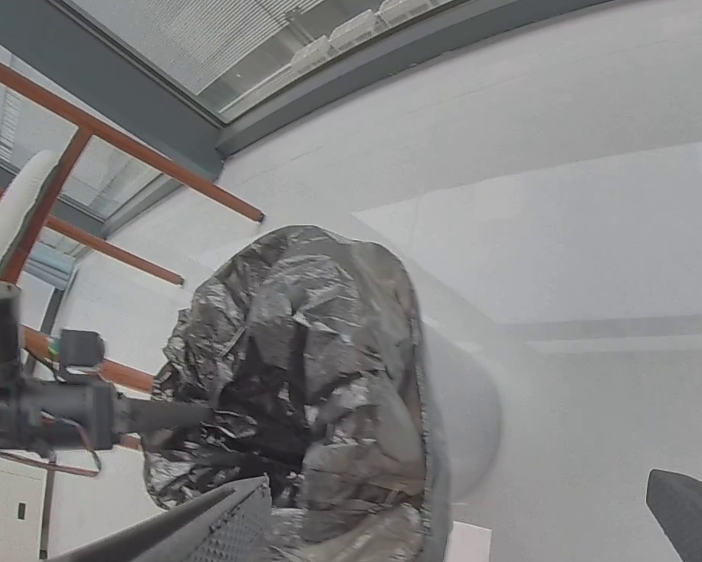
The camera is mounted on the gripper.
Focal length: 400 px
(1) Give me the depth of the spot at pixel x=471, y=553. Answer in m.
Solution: roughly 0.329 metres
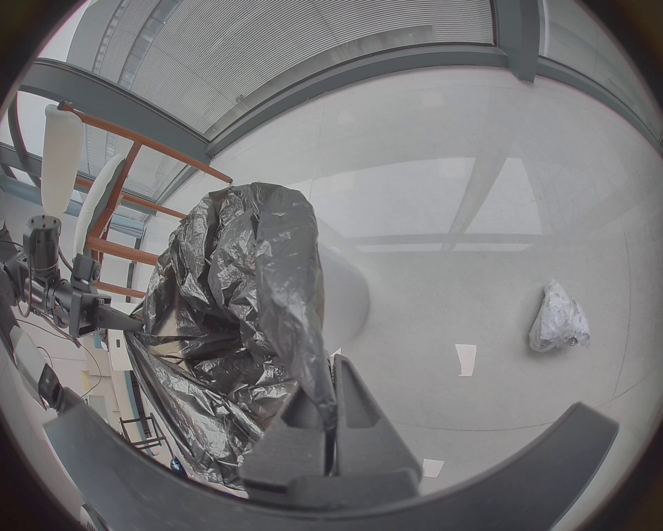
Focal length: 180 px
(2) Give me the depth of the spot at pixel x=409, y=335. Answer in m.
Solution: roughly 0.280 metres
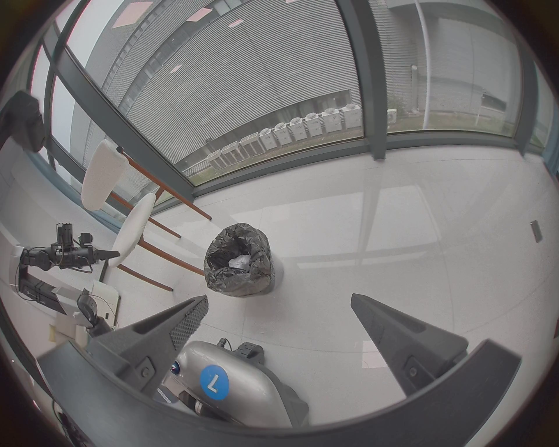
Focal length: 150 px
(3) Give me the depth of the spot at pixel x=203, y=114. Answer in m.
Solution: roughly 0.718 metres
